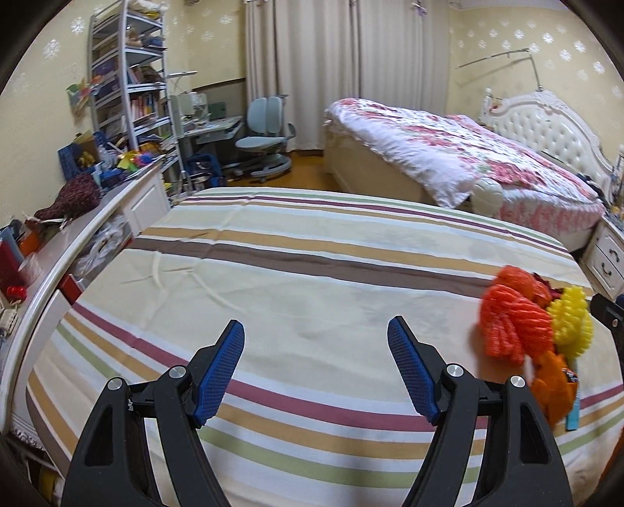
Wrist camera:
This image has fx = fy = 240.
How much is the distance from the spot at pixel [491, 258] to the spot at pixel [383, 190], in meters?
My estimate is 0.820 meters.
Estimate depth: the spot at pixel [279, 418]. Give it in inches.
Its depth is about 5.1 inches.
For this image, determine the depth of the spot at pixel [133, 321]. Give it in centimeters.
18.3 centimeters, roughly.
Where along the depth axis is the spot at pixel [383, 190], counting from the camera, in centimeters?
That's 100.2 centimeters.
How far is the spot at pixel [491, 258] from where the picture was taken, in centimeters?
Its depth is about 24.8 centimeters.
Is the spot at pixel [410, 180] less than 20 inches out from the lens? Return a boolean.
False
